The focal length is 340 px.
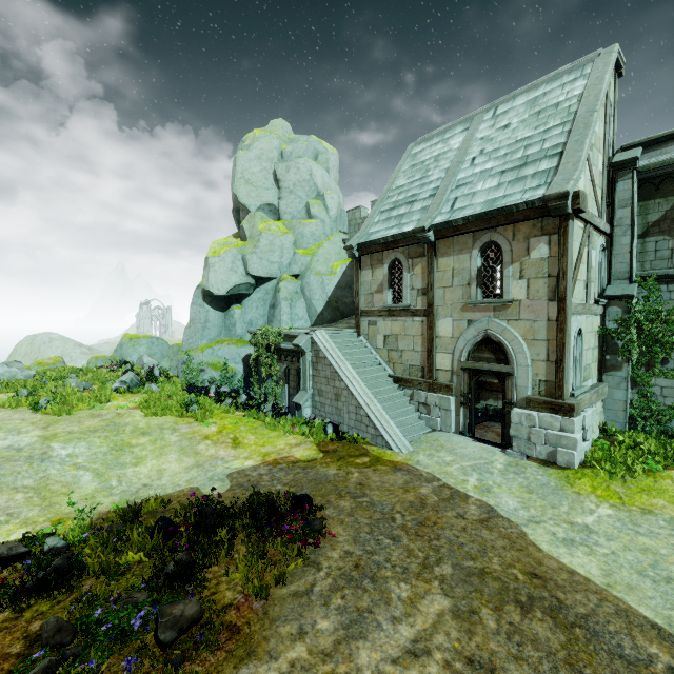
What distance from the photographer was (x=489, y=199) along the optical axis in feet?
36.7

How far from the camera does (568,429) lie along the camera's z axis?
9250 millimetres

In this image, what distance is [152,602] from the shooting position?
202 inches

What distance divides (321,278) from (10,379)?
672 inches

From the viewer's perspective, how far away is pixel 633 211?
11477 mm

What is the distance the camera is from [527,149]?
11.4m

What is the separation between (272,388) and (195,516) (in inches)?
404

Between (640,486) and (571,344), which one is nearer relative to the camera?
(640,486)

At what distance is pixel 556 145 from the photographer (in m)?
10.5

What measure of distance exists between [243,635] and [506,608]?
3863 mm

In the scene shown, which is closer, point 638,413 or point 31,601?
point 31,601

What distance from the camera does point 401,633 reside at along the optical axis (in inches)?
185

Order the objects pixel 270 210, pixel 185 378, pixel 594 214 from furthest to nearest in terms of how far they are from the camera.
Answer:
1. pixel 270 210
2. pixel 185 378
3. pixel 594 214

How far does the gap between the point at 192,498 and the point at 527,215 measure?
11938 mm

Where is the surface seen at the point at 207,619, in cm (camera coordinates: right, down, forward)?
(-183, 402, 479)

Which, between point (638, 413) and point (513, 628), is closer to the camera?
point (513, 628)

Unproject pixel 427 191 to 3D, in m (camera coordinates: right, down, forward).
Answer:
(3.77, -6.10, 14.10)

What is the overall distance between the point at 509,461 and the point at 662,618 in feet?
17.1

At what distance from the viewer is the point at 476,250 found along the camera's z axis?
37.0 feet

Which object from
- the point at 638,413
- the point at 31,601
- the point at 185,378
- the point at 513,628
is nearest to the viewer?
the point at 513,628

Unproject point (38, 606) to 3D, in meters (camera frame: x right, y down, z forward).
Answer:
(-4.60, 4.14, 5.19)

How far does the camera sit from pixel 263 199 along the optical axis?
23531 mm

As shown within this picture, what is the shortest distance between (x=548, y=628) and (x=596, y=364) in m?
9.99
